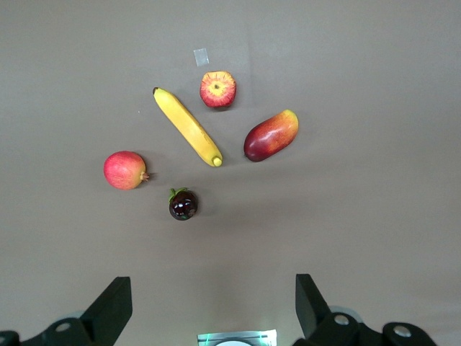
Prompt: How far does the dark fruit at [183, 201] lie from the point of view of this shot? Round it. Say it as you would aloud.
Response: twenty-two inches

Prompt: how big is the banana lengthwise
Round it. Say it as you would aloud.
Response: seven inches

Prompt: In this picture, how far from the camera is the apple at [218, 86]? Round it. Say it as you would aloud.
Response: nineteen inches

Prompt: how far is it the dark fruit at [183, 201] to the apple at [218, 86]
Round it. Say it as you would aloud.
Response: nine inches

Prompt: I'm curious how wide the dark fruit at [183, 201] is. Round it. Say it as you would aloud.
Response: two inches

